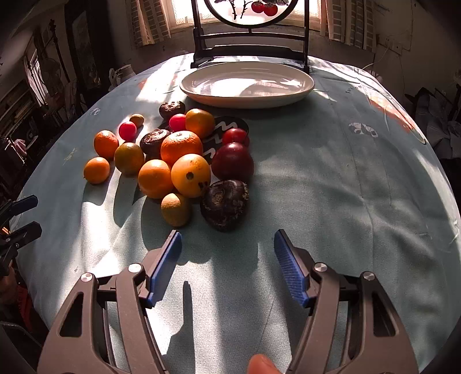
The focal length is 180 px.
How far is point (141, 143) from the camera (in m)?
0.197
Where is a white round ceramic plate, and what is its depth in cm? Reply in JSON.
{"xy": [242, 85], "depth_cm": 31.7}
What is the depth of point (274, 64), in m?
0.342
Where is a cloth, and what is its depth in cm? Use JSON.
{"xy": [348, 174], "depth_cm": 16.4}
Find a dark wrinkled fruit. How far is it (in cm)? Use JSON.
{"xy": [224, 201], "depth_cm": 13.4}
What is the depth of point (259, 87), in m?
0.302
